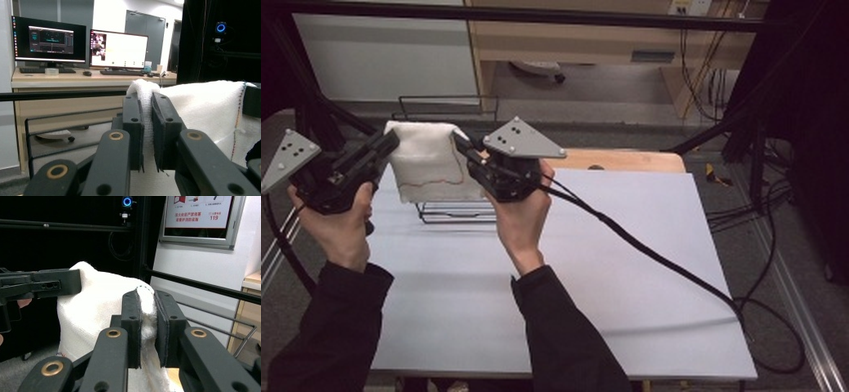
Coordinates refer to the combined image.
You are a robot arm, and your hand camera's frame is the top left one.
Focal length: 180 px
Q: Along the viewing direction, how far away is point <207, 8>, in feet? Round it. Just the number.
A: 4
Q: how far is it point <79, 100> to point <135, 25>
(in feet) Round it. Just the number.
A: 13
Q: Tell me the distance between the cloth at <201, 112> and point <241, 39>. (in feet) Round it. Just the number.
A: 5
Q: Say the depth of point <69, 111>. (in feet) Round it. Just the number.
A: 5
